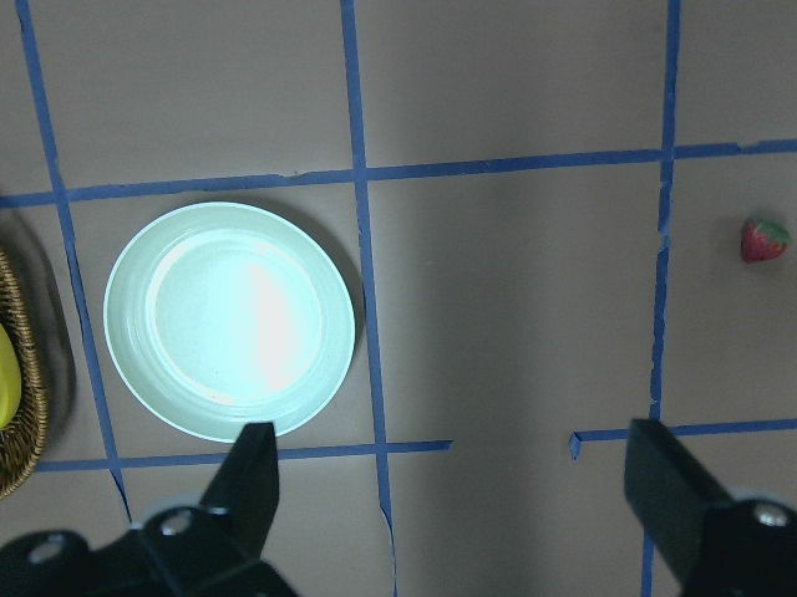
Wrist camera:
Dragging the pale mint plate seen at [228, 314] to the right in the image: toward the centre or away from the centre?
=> Toward the centre
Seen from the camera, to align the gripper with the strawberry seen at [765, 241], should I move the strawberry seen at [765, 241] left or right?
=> Left
